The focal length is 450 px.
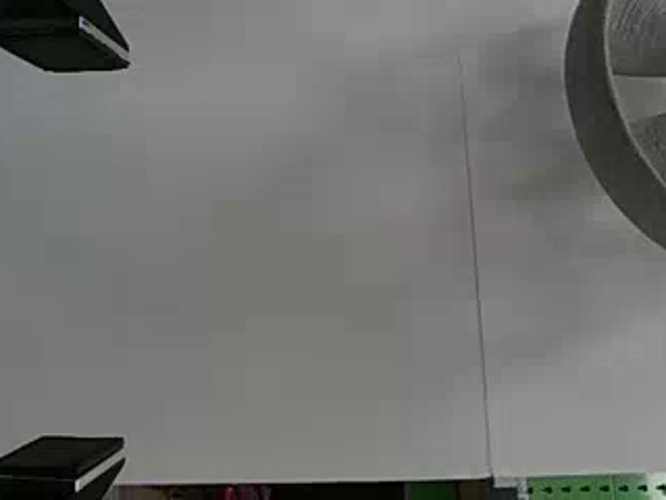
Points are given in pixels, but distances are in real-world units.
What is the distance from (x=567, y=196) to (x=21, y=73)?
551 mm

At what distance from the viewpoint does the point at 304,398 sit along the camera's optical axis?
397 mm

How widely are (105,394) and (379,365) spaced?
251 millimetres

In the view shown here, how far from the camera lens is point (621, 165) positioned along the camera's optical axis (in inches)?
11.04

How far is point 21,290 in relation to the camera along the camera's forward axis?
0.439m

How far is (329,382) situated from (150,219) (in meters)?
0.228

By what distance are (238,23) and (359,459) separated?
430 mm

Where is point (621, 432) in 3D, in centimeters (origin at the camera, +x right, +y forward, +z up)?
(24.6, 36.6, -15.6)

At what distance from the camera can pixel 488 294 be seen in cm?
39.5

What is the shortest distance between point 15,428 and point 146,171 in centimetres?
26.4

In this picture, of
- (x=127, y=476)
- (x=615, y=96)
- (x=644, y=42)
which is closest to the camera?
(x=615, y=96)

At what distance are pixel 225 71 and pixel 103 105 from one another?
0.417ft

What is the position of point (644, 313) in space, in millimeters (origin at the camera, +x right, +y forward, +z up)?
(275, 379, -56)

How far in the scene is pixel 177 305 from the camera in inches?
16.56

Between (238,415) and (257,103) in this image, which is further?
(257,103)

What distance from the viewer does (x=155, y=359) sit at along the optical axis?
415 mm

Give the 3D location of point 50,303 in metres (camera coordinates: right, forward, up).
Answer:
(-0.265, 0.434, -0.050)

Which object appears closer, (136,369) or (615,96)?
(615,96)

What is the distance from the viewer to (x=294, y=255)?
1.369 feet

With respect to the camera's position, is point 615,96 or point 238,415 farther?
point 238,415

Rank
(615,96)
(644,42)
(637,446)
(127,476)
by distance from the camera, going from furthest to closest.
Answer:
(127,476) → (637,446) → (644,42) → (615,96)

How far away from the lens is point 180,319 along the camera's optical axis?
0.418 metres

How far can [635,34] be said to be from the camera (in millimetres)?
313
